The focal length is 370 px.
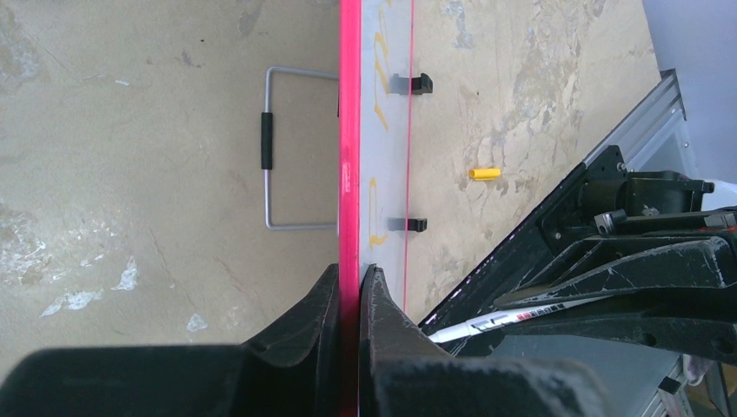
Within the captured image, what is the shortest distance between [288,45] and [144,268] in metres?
0.237

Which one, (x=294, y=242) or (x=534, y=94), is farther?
(x=534, y=94)

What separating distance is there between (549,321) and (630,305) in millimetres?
44

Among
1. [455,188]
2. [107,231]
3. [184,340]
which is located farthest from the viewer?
[455,188]

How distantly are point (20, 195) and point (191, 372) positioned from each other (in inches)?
13.63

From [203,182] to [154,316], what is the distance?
0.410 feet

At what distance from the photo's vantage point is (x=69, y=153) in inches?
11.17

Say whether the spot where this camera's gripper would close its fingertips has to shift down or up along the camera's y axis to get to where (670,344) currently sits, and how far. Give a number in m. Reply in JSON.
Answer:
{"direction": "down", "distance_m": 0.043}

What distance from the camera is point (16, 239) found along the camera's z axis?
0.276 meters

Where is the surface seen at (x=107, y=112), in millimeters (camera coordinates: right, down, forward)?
(-211, -78, 292)

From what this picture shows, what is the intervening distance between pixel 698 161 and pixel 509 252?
0.489 m

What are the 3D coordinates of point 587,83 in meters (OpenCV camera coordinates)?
(0.314, -0.189, 0.546)

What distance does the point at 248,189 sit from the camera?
347 millimetres

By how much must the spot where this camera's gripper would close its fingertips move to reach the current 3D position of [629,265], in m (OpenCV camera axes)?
(0.141, 0.004, 0.044)

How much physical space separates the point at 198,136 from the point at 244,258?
117mm

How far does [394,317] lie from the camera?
91 millimetres

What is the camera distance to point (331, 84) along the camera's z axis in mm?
371

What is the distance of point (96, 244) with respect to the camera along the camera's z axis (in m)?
0.298

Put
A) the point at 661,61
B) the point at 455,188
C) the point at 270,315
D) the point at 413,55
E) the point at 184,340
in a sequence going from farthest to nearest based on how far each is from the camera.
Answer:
the point at 661,61 → the point at 455,188 → the point at 413,55 → the point at 270,315 → the point at 184,340

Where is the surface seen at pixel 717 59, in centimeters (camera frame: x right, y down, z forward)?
(54.1, -24.0, 58.3)

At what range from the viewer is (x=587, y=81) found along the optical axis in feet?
1.789

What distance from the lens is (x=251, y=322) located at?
0.361 meters

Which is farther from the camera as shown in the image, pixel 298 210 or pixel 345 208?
pixel 298 210

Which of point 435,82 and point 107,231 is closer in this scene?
point 107,231

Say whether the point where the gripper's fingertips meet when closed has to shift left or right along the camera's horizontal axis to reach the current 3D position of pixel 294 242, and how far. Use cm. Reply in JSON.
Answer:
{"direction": "left", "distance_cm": 7.2}

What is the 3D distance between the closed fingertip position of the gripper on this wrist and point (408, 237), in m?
0.287

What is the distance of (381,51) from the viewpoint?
152mm
